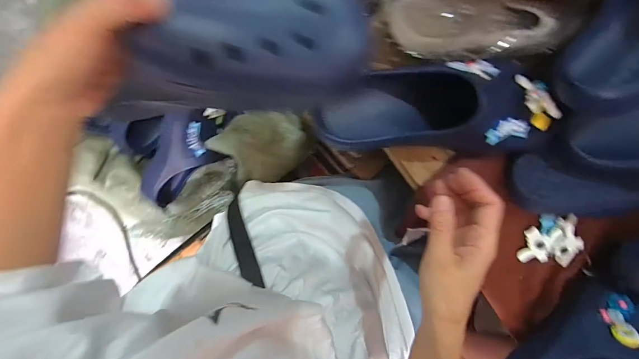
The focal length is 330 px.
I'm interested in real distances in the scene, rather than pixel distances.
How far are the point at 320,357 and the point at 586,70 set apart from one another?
1.319 ft

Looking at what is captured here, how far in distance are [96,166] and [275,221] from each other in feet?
1.622

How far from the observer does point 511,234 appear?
0.456 meters

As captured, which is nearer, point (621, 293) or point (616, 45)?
point (616, 45)

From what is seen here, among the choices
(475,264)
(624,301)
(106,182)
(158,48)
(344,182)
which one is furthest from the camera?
(106,182)

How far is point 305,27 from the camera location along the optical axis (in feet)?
0.781

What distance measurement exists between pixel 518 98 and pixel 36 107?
45.1 centimetres

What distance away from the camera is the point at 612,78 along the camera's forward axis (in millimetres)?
319

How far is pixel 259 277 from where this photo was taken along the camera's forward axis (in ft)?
1.320

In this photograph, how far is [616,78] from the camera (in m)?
0.317

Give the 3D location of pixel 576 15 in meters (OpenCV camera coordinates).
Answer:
(0.299, -0.190, 0.383)

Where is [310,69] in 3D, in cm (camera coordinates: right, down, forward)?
(-0.7, -8.5, 25.2)

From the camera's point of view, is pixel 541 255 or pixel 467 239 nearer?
pixel 467 239

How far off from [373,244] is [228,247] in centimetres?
22.7

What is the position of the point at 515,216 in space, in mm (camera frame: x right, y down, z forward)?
(271, 51, 456)

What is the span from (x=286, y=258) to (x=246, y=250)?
53 mm

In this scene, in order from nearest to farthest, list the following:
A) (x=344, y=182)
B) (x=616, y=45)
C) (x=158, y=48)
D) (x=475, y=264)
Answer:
(x=158, y=48) < (x=475, y=264) < (x=616, y=45) < (x=344, y=182)

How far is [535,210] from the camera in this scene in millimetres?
450

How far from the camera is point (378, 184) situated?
572 millimetres

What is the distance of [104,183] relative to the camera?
71.6 cm

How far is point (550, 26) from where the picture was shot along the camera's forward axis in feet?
1.222

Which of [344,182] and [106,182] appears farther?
[106,182]

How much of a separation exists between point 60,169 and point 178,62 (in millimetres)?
127
